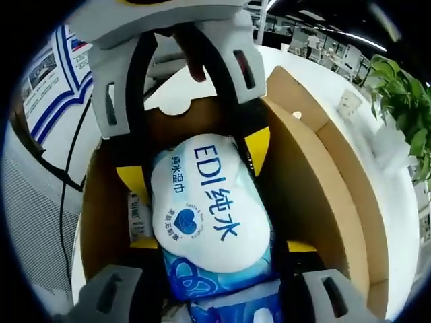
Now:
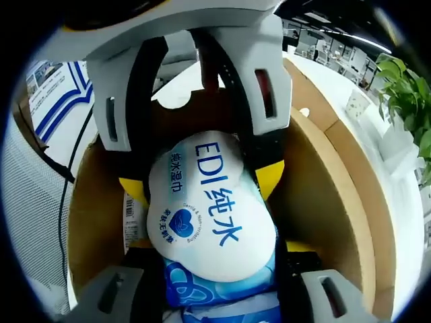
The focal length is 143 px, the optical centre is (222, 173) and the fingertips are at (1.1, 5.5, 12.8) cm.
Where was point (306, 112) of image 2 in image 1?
[298, 115]
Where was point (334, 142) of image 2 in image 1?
[325, 142]
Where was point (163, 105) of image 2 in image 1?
[165, 112]
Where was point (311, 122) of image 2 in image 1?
[303, 123]
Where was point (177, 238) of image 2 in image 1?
[182, 236]
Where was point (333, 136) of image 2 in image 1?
[324, 136]
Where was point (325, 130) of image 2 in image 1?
[317, 130]
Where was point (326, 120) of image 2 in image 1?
[318, 122]
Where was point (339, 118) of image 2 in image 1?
[330, 119]
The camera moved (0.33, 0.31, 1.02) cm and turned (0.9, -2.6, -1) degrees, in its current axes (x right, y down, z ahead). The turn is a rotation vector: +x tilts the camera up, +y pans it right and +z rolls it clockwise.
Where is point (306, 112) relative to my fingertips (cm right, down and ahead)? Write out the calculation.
Same point in image 1: (298, 115)
Lens distortion: too large to triangulate
Depth by eye ≈ 14.5 cm
Right of the camera ≈ 10.6 cm
Down from the camera ≈ -7.7 cm
From the fingertips = (right, down, depth) - fingertips = (10.6, -7.7, 14.5) - (1.1, 5.5, 12.8) = (9.5, -13.2, 1.7) cm
Would closing now pinch that exact spot? no
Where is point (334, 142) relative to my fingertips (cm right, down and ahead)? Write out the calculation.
Same point in image 1: (325, 142)
Lens distortion: too large to triangulate
Depth by eye ≈ 16.3 cm
Right of the camera ≈ 16.8 cm
Down from the camera ≈ -4.6 cm
From the fingertips = (right, down, depth) - fingertips = (16.8, -4.6, 16.3) - (1.1, 5.5, 12.8) = (15.7, -10.1, 3.5) cm
Would closing now pinch that exact spot? no
